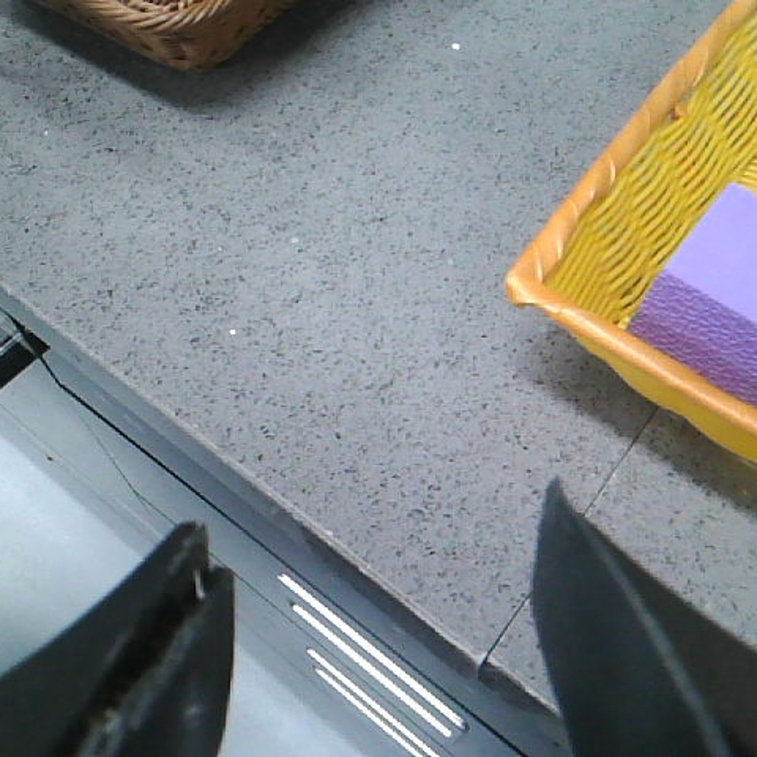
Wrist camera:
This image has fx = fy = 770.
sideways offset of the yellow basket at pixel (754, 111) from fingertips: 19.7 cm right
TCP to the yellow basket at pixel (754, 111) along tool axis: 32.7 cm
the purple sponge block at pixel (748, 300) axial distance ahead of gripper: 17.5 cm
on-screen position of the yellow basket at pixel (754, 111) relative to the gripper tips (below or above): above
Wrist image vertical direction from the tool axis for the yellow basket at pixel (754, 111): up
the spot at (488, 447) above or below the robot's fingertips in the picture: above
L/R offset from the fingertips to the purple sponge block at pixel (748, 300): 13.5 cm right
